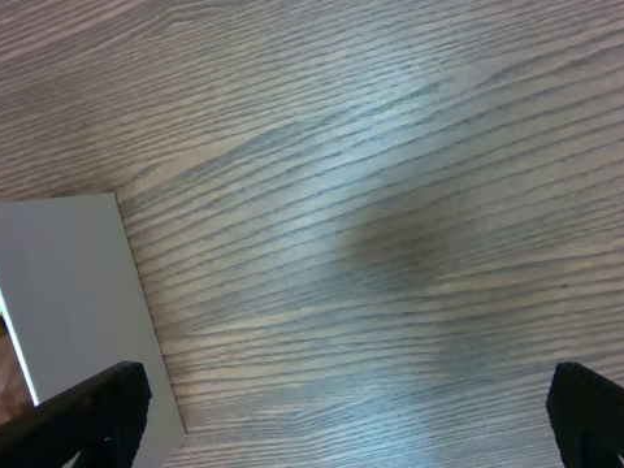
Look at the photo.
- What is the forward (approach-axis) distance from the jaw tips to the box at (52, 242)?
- 13.1cm
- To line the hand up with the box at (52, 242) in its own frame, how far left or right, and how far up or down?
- left by 15.8cm / down by 2.8cm
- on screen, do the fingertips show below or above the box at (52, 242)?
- below
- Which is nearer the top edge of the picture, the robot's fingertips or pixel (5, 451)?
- the robot's fingertips
